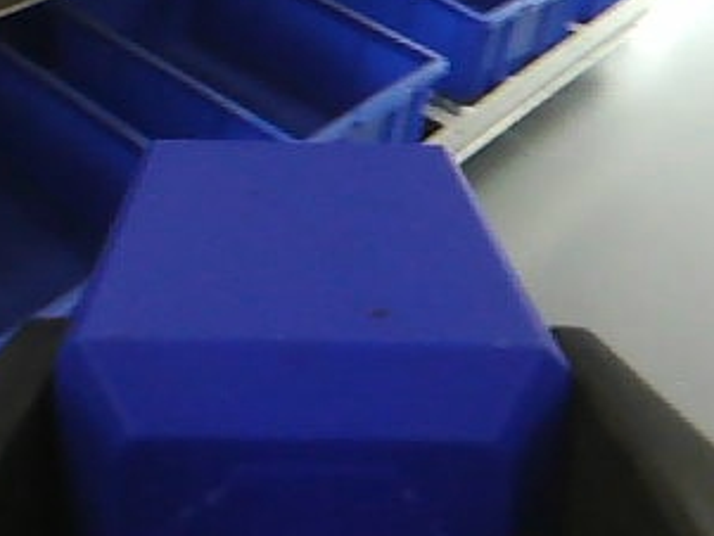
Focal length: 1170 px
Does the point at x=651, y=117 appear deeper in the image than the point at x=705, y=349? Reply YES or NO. YES
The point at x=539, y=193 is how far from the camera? The distance between the lens and the point at x=539, y=193 is 214cm.
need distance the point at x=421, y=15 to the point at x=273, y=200 The point at x=421, y=15 and the point at x=273, y=200 are 170cm apart.
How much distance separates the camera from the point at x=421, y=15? The distance from the camera to the point at x=421, y=15 is 178cm.
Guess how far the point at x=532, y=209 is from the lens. The point at x=532, y=209 has a depth from the camera of 213cm.
